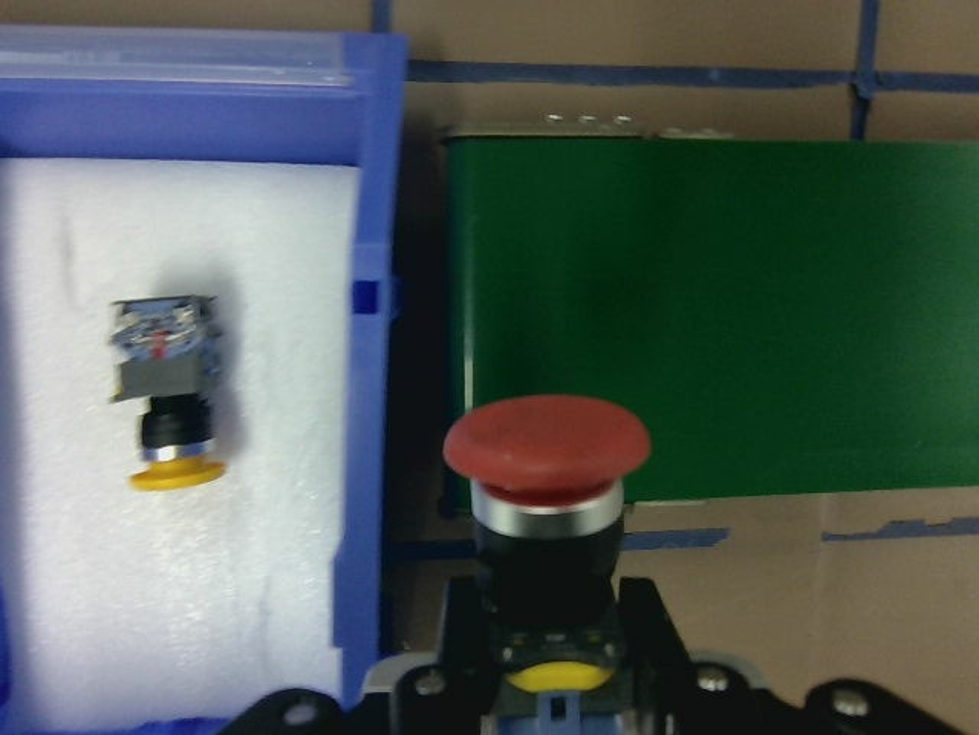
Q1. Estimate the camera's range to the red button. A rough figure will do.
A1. 5 inches

